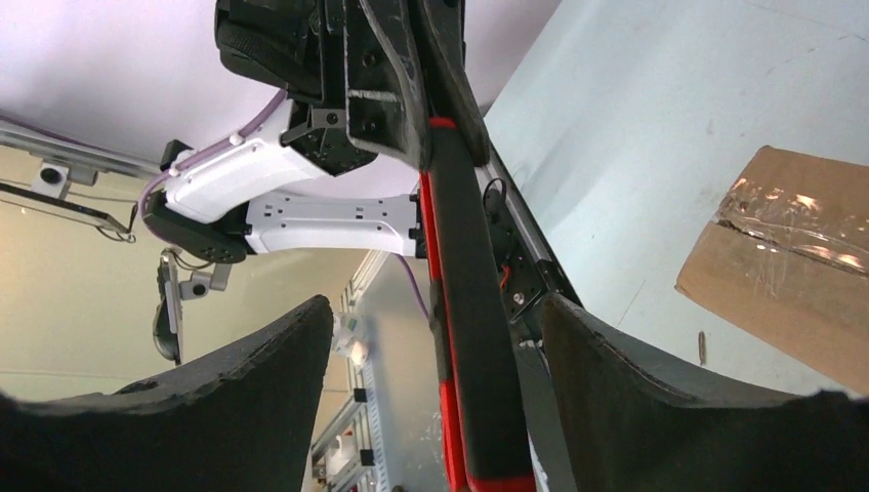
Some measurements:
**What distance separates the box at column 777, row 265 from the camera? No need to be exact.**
22 cm

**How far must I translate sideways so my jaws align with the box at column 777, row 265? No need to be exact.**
right: 17 cm

